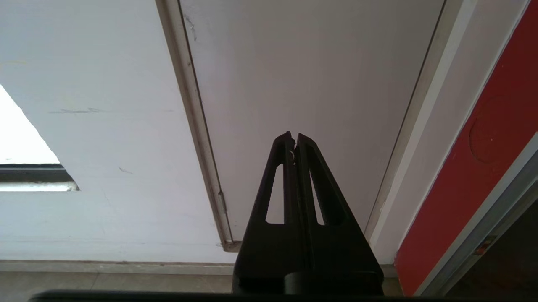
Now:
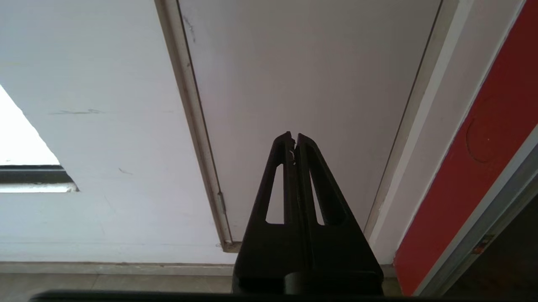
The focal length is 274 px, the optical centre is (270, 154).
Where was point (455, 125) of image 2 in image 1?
[457, 125]
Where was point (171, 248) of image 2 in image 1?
[171, 247]
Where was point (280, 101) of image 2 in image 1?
[281, 101]
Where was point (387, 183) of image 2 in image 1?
[388, 183]
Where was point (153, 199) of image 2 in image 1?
[153, 198]
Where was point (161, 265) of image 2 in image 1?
[161, 264]
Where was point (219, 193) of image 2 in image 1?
[220, 192]
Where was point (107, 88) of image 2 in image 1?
[107, 87]
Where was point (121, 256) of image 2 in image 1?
[121, 255]
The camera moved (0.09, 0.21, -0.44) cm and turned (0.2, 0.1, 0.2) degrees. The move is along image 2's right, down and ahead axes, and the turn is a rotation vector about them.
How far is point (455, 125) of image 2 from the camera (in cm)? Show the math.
In image 1: (457, 125)
Lens distortion: small
Corrected for the turn = (457, 125) rotated by (-0.2, -0.1, -0.2) degrees = (456, 125)
Disparity in x = 456 - 455 = 1 px, too small to triangulate
Depth by eye ~ 71.6 cm
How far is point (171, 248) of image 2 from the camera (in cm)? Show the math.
In image 1: (171, 247)
Lens distortion: small
Corrected for the turn = (171, 247) rotated by (-0.2, -0.1, -0.2) degrees = (171, 248)
Disparity in x = 171 - 171 = 0 px, too small to triangulate
Depth by eye ~ 129.3 cm
